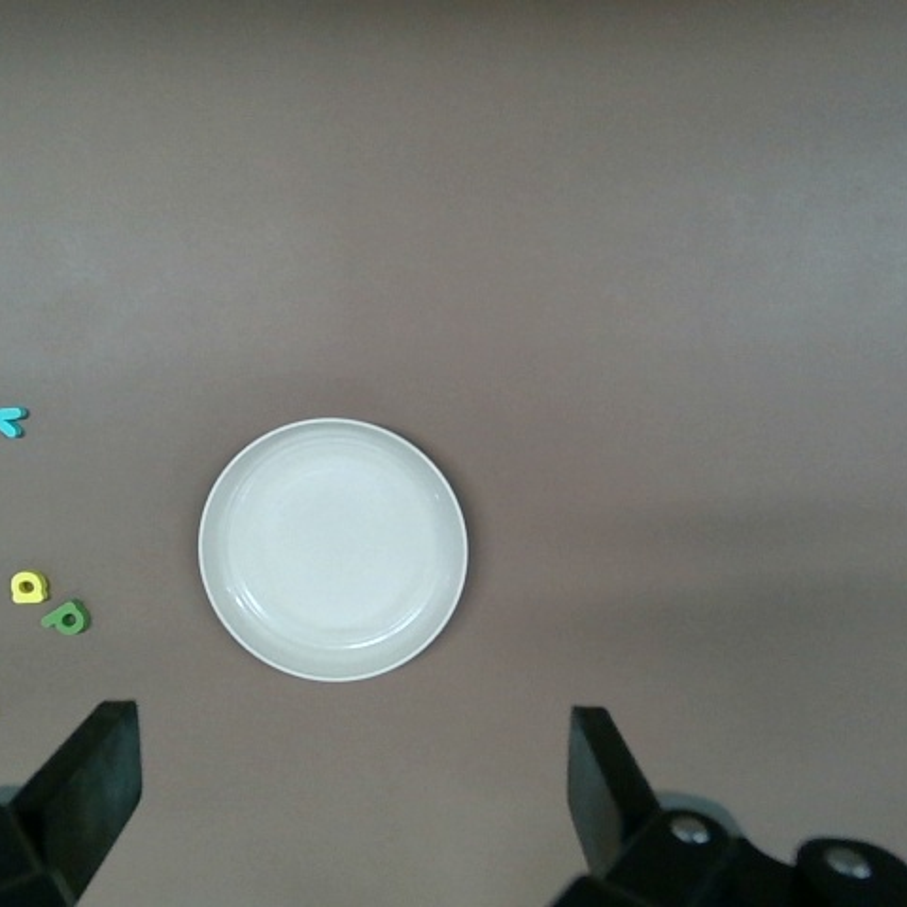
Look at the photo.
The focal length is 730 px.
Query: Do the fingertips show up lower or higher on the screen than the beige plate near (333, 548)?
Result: Lower
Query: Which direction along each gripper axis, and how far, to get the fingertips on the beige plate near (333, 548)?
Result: Left 1.7 in, down 2.2 in, forward 15.3 in
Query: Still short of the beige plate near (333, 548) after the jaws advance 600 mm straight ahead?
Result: No
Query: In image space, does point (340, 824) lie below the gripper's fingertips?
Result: Yes
